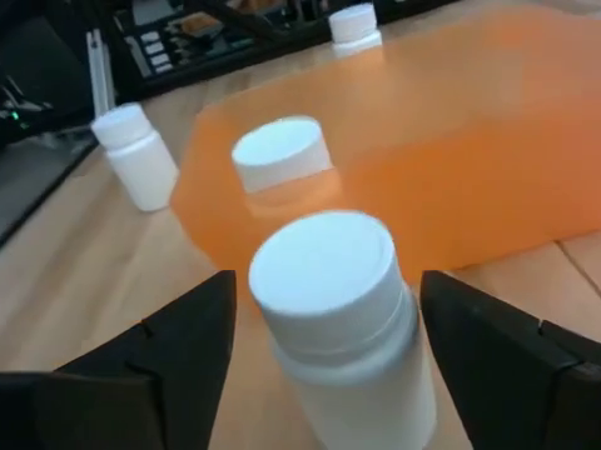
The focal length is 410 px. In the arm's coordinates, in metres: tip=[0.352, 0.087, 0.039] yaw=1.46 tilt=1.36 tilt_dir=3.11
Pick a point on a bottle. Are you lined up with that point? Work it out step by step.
Bottle: pixel (331, 291)
Spot straight below the gripper: (338, 293)
Offset right in the image ≈ 0.002 m
Offset up in the image ≈ -0.017 m
Image right, in the arm's axes = (cos(yaw), sin(yaw)) = (cos(1.46), sin(1.46)) = (0.111, 0.994)
Image up, in the arm's axes = (-sin(yaw), cos(yaw)) = (-0.994, 0.111)
Move = offset right × image right + offset up × image up = 0.002 × (0.111, 0.994) + (-0.017) × (-0.994, 0.111) = (0.017, 0.000) m
New position = tip + move = (0.352, 0.087) + (0.017, 0.000) = (0.369, 0.087) m
Length of the move = √(0.017² + 0.000²) = 0.017 m
Lined up (within 0.02 m)? 0.017 < 0.02, so yes
